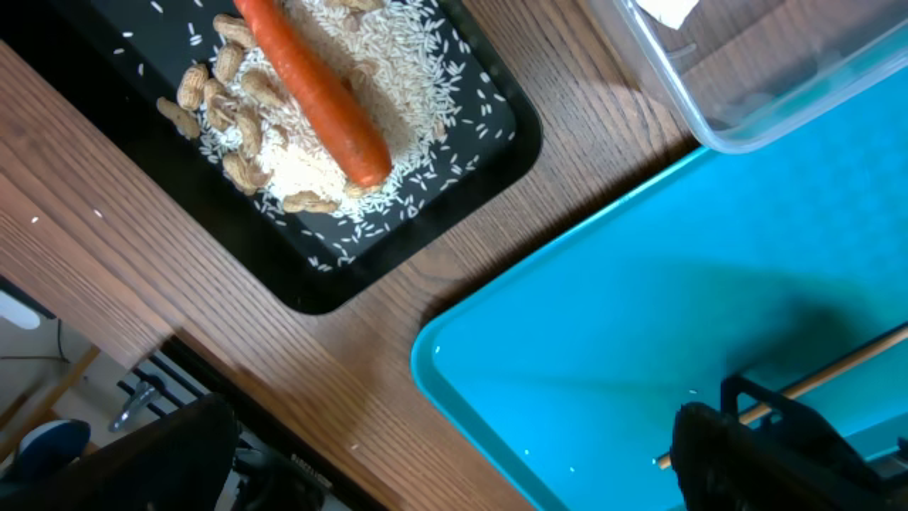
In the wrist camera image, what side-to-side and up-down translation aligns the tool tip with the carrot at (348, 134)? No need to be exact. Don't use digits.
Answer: left: two inches / up: one inch
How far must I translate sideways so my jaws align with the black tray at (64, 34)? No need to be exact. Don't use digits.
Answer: left: eight inches
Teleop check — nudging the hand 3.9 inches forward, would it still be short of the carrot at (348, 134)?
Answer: yes
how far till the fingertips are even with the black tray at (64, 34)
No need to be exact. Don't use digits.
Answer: eight inches
